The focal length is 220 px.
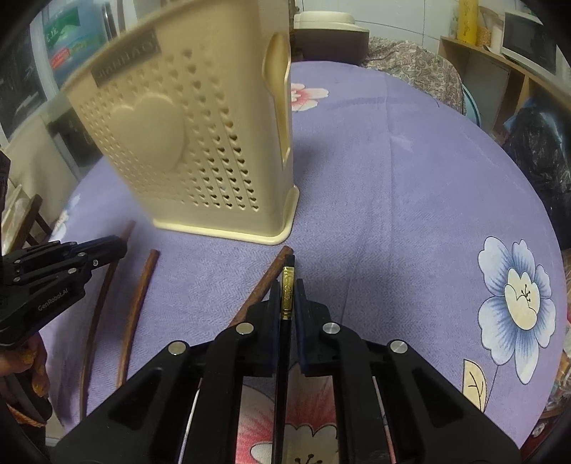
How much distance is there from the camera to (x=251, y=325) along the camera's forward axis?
75mm

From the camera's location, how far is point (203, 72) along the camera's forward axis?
6.2 centimetres

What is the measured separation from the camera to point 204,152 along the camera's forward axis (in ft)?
0.328

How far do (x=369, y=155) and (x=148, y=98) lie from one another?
0.673ft

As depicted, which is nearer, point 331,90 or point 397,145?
point 397,145

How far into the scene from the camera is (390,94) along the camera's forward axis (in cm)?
30.7

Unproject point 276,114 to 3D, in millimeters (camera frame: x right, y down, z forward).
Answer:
(-5, -56, 95)

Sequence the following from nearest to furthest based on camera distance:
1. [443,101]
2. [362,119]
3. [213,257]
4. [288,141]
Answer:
[288,141] → [213,257] → [362,119] → [443,101]

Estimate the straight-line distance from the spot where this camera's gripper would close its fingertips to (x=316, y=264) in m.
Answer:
0.029

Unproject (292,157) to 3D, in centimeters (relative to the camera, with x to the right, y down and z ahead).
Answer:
(0.4, -5.2, 15.0)

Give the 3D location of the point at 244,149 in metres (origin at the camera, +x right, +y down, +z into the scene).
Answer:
(-0.019, -0.037, 0.094)

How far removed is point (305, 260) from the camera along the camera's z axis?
0.149m

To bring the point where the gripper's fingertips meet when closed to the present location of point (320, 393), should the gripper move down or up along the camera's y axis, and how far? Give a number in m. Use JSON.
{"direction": "down", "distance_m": 0.056}

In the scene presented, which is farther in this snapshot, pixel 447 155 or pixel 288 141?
pixel 447 155

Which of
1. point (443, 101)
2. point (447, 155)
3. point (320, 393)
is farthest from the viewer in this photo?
point (443, 101)

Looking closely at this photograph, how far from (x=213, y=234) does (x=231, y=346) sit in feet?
0.374

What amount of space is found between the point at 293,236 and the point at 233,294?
60mm

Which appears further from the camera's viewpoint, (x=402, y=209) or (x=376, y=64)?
(x=376, y=64)

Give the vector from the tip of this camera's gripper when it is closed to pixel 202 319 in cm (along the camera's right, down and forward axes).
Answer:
(-5.6, 2.3, 0.1)

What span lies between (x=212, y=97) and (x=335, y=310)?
130 mm

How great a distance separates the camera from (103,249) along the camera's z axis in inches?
5.03

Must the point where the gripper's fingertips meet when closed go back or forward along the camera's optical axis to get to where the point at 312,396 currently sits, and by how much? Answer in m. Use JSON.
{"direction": "back", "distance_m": 0.032}

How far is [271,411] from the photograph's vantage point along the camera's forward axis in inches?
3.70

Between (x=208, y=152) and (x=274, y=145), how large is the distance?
3.4 centimetres

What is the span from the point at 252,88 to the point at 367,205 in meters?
0.134

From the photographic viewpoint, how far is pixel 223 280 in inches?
5.74

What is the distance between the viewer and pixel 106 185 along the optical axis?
0.241m
